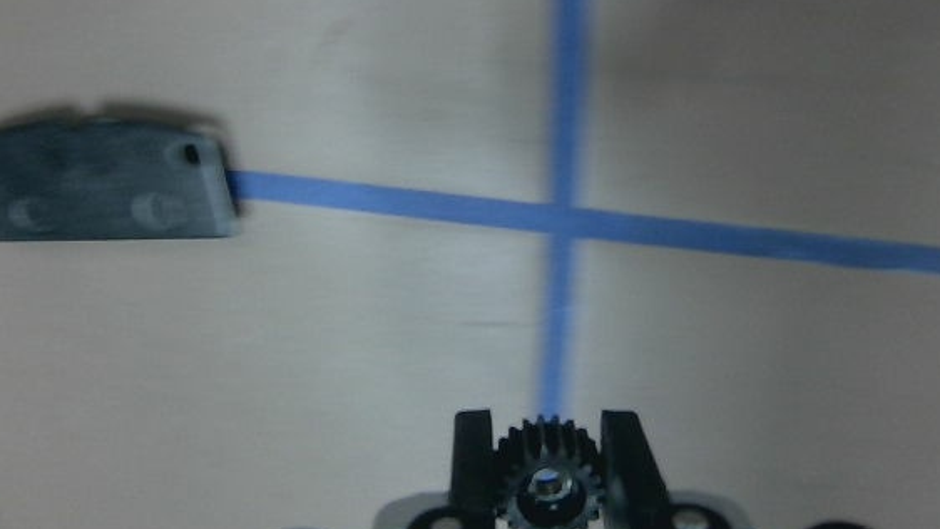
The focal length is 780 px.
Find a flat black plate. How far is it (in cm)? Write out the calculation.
Position in the image: (106, 186)
Edges: (96, 121), (98, 238)
Size in pixels = √((98 − 96)² + (238 − 121)²) = 117 px
Actual size ≈ 3.9 cm
Depth = focal length × actual size / size in pixels = 780 × 3.9 / 117 = 26.0 cm
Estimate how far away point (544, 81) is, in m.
0.228
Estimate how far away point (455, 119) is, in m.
0.236
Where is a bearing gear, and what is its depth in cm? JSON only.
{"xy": [544, 503], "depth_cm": 12.3}
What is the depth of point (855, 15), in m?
0.211
